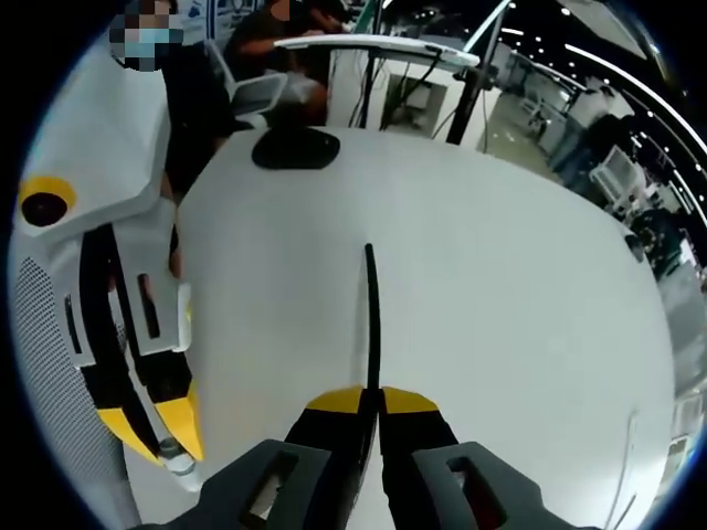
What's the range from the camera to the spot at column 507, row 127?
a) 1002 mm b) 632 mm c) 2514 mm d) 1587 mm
c

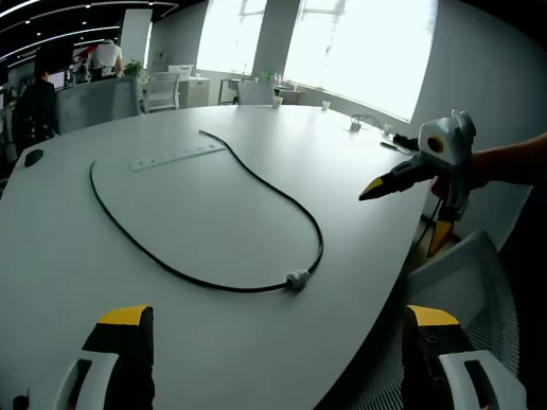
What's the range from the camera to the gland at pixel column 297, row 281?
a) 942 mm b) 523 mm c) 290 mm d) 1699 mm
c

